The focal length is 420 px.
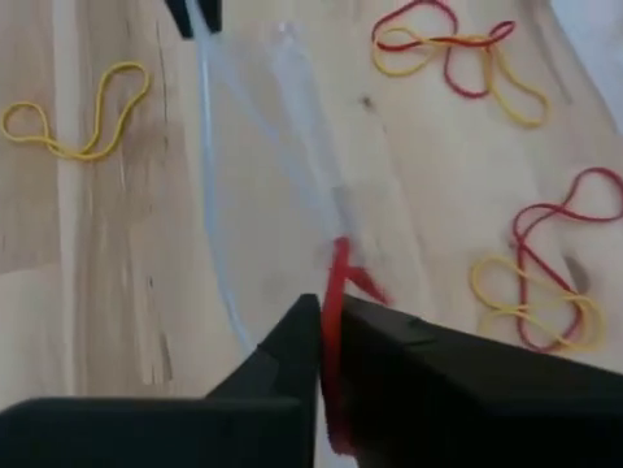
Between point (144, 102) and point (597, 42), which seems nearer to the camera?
point (144, 102)

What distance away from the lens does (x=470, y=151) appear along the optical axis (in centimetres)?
29.2

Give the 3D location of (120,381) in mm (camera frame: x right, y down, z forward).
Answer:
(-111, 85, 234)

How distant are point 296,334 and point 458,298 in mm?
205

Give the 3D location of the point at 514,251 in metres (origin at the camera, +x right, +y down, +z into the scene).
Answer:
(0.126, 0.011, 0.272)

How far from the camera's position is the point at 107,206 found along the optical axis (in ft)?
0.868

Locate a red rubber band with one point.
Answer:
(340, 281)

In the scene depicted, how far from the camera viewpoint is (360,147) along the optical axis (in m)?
0.288

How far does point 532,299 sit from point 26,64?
38.1 cm

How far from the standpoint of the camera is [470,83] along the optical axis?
1.008 ft

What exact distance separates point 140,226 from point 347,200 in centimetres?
13.4

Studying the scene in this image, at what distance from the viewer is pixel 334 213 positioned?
27.3 cm

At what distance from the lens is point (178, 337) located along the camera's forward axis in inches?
9.59

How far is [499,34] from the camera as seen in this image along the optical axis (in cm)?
32.1

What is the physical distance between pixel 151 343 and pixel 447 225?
19.7 centimetres

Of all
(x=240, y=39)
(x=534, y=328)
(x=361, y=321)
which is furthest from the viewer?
(x=240, y=39)

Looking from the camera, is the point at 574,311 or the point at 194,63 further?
the point at 194,63

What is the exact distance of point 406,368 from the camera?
66mm
